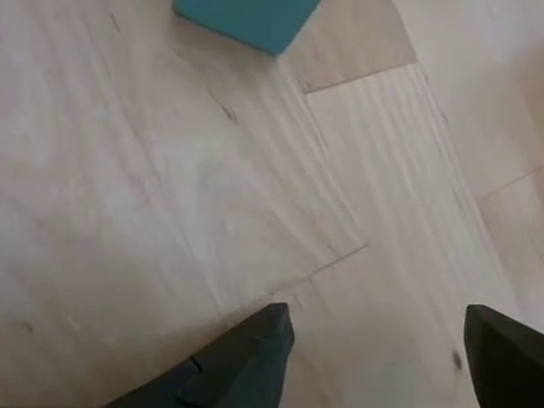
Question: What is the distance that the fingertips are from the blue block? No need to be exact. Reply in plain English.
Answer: Distance from the fingertips to the blue block: 8 centimeters.

